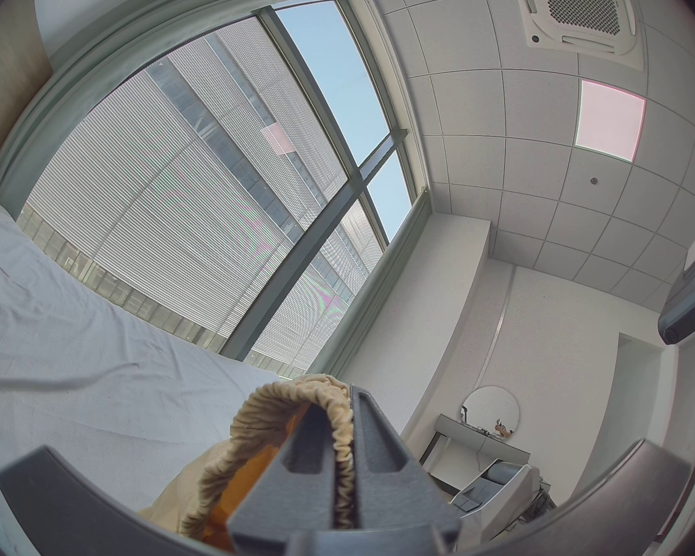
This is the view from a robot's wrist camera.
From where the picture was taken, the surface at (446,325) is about 196.6 cm away.
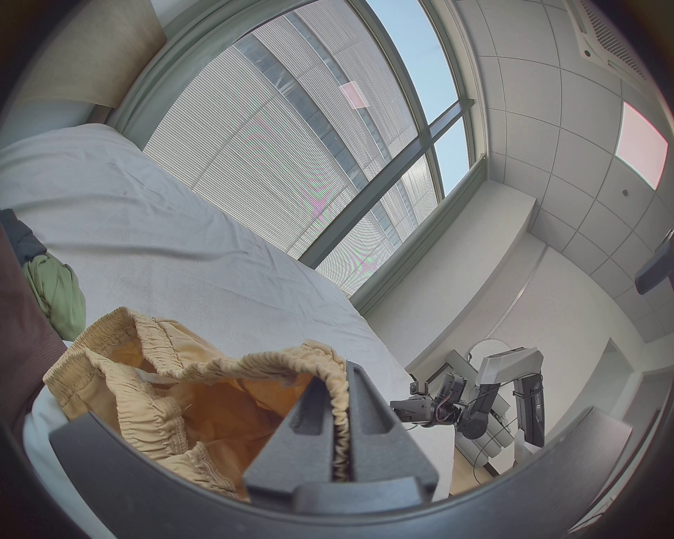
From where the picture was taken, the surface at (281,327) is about 49.1 cm away.
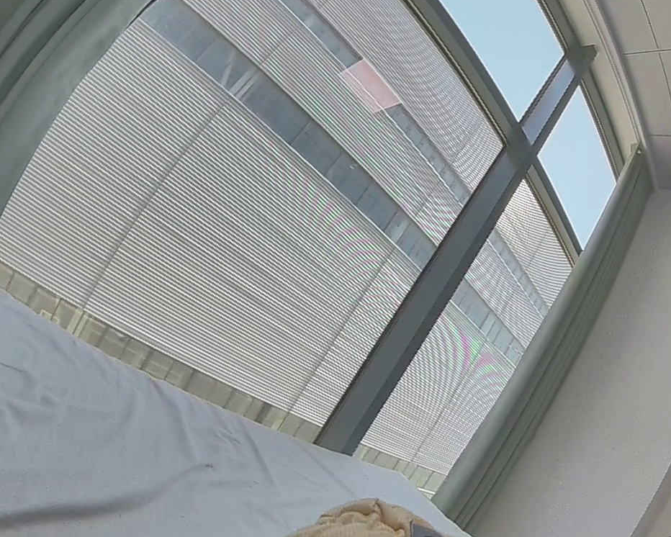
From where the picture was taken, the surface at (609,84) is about 189.4 cm away.
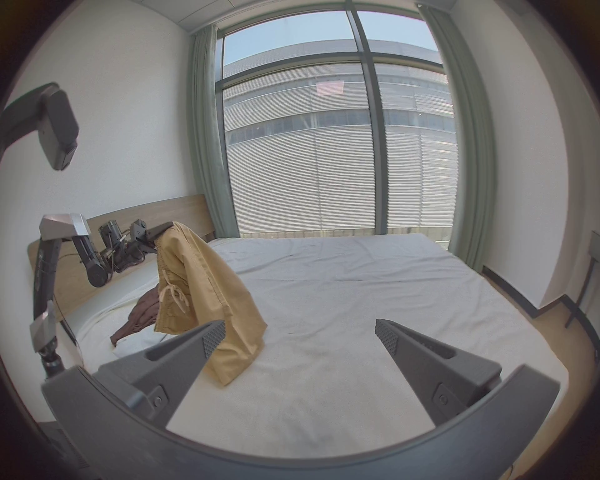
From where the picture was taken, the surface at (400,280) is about 65.5 cm away.
